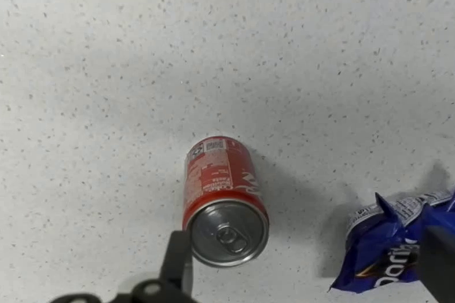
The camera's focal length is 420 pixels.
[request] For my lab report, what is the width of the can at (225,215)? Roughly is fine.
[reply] Roughly 5 cm
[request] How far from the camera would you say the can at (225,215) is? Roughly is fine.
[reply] Roughly 26 cm
